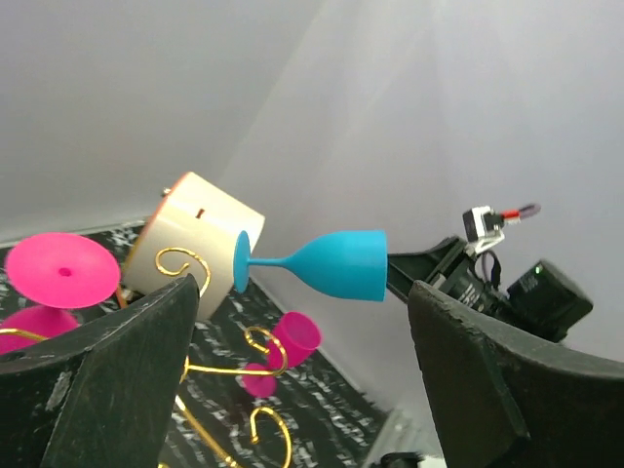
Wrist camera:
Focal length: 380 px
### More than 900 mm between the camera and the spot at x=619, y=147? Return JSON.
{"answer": false}

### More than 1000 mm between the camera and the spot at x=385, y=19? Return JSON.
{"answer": false}

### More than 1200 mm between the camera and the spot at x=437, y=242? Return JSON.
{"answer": false}

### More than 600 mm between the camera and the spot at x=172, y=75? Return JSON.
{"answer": true}

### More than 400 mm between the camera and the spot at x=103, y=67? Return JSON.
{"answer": true}

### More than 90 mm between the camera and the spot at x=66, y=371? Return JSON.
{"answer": false}

